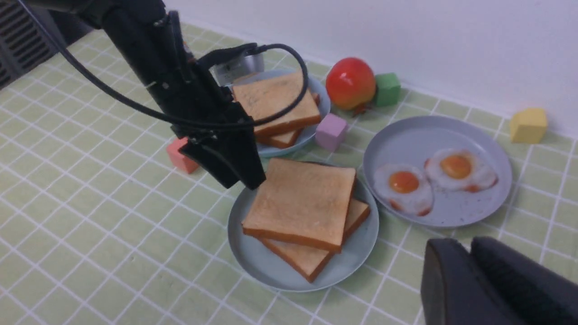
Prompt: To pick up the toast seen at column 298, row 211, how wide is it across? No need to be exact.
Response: 11 cm

